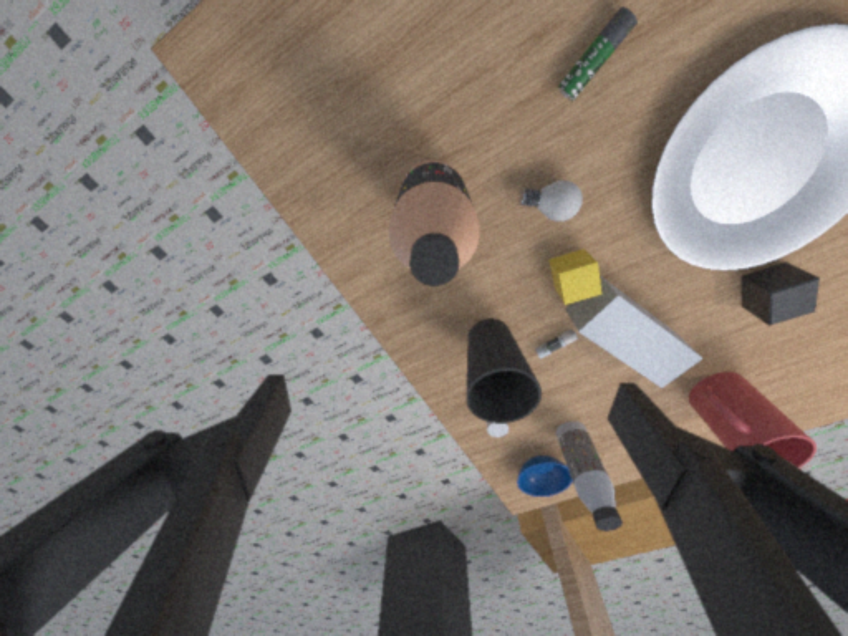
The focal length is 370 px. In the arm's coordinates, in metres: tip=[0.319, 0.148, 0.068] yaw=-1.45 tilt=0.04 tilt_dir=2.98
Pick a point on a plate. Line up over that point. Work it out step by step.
Plate: pixel (761, 156)
Going straight down, the gripper lands at: (441, 255)
Error right in the picture ≈ 0.298 m
Error up in the picture ≈ 0.038 m
Picture right, in the arm's axes = (cos(yaw), sin(yaw)) = (cos(-1.45), sin(-1.45)) = (0.121, -0.993)
Picture up, in the arm's axes = (-sin(yaw), cos(yaw)) = (0.993, 0.121)
Move = error right * picture right + error up * picture up = 0.298 * (0.121, -0.993) + 0.038 * (0.993, 0.121) = (0.074, -0.291) m
New position = tip + move = (0.319, 0.148) + (0.074, -0.291) = (0.393, -0.143) m
Length of the move = sqrt(0.074^2 + (-0.291)^2) = 0.300 m
Lined up already (within 0.02 m)? 0.300 >= 0.02, so no
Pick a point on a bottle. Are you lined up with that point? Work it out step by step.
Bottle: pixel (434, 219)
Going straight down, the gripper lands at: (441, 255)
Error right in the picture ≈ -0.005 m
Error up in the picture ≈ 0.013 m
Picture right, in the arm's axes = (cos(yaw), sin(yaw)) = (cos(-1.45), sin(-1.45)) = (0.121, -0.993)
Picture up, in the arm's axes = (-sin(yaw), cos(yaw)) = (0.993, 0.121)
Move = error right * picture right + error up * picture up = -0.005 * (0.121, -0.993) + 0.013 * (0.993, 0.121) = (0.012, 0.007) m
New position = tip + move = (0.319, 0.148) + (0.012, 0.007) = (0.331, 0.155) m
Length of the move = sqrt(0.012^2 + 0.007^2) = 0.014 m
Lined up (within 0.02 m)? 0.014 < 0.02, so yes
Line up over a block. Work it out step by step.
Block: pixel (631, 335)
Going straight down, the gripper lands at: (441, 255)
Error right in the picture ≈ 0.213 m
Error up in the picture ≈ -0.135 m
Picture right, in the arm's axes = (cos(yaw), sin(yaw)) = (cos(-1.45), sin(-1.45)) = (0.121, -0.993)
Picture up, in the arm's axes = (-sin(yaw), cos(yaw)) = (0.993, 0.121)
Move = error right * picture right + error up * picture up = 0.213 * (0.121, -0.993) + (-0.135) * (0.993, 0.121) = (-0.108, -0.228) m
New position = tip + move = (0.319, 0.148) + (-0.108, -0.228) = (0.211, -0.080) m
Length of the move = sqrt((-0.108)^2 + (-0.228)^2) = 0.252 m
Lined up already (within 0.02 m)? 0.252 >= 0.02, so no
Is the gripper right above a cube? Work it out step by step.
Cube: pixel (575, 275)
Going straight down, the gripper lands at: (441, 255)
Error right in the picture ≈ 0.141 m
Error up in the picture ≈ -0.073 m
Picture right, in the arm's axes = (cos(yaw), sin(yaw)) = (cos(-1.45), sin(-1.45)) = (0.121, -0.993)
Picture up, in the arm's axes = (-sin(yaw), cos(yaw)) = (0.993, 0.121)
Move = error right * picture right + error up * picture up = 0.141 * (0.121, -0.993) + (-0.073) * (0.993, 0.121) = (-0.055, -0.149) m
New position = tip + move = (0.319, 0.148) + (-0.055, -0.149) = (0.264, -0.001) m
Length of the move = sqrt((-0.055)^2 + (-0.149)^2) = 0.159 m
Lined up (within 0.02 m)? 0.159 >= 0.02, so no
